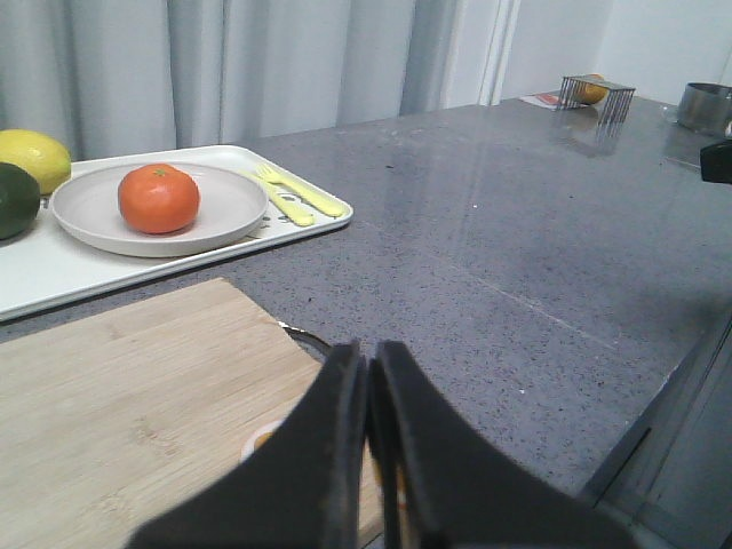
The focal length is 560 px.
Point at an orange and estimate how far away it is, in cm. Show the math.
Position in the image: (158, 197)
Opposite edges: (158, 164), (158, 232)
Apparent span = 232 − 164 = 68 px
Real span ≈ 6.5 cm
Distance = focal length × real span / apparent span = 560 × 6.5 / 68 = 53.5 cm
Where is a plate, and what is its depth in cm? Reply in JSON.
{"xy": [232, 208], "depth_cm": 61.2}
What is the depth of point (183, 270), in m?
0.495
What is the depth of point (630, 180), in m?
0.872
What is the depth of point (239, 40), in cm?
77.3
